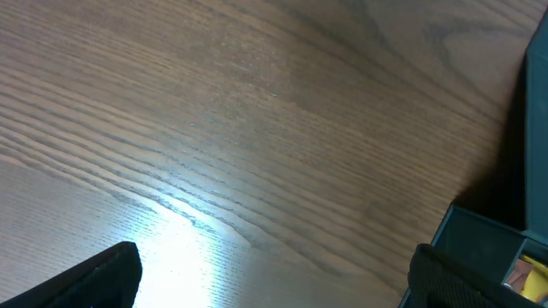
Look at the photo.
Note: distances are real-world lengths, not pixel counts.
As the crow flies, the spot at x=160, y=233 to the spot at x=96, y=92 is 141 mm.
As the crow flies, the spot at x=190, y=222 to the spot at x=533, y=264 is 324 mm.
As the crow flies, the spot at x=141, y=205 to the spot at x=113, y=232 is 37 mm.
